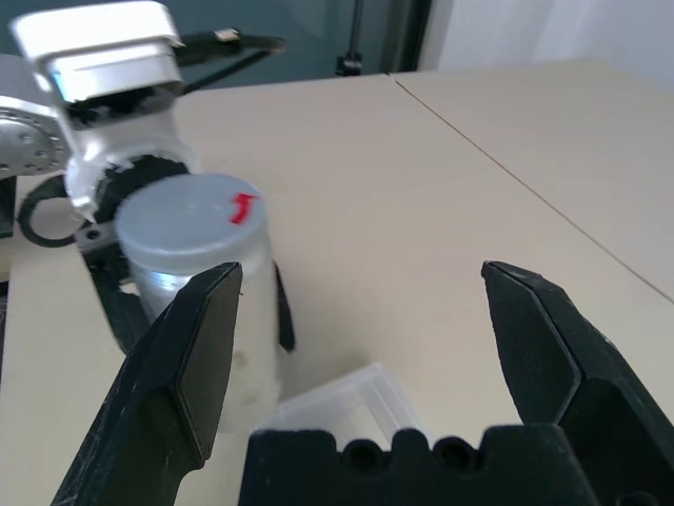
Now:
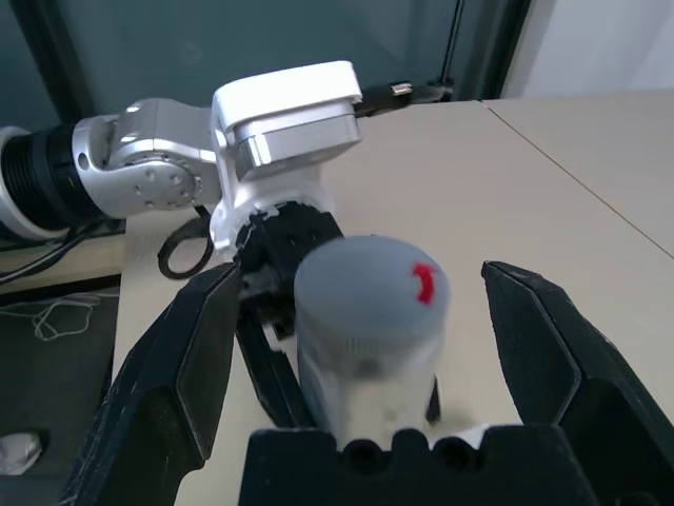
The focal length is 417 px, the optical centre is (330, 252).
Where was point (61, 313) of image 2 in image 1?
out of view
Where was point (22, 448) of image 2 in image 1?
out of view
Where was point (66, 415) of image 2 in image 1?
out of view
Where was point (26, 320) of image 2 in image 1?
out of view
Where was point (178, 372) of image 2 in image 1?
on the gripper
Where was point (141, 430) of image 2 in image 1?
on the gripper
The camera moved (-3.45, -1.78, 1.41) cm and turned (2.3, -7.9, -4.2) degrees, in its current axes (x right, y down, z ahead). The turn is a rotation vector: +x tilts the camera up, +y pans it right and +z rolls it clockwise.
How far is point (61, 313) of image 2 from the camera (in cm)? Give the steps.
Match in image 1: out of view, so can't triangulate
Depth ≈ 124.9 cm
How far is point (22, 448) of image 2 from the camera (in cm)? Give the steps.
Match in image 1: out of view, so can't triangulate
Depth ≈ 93.4 cm
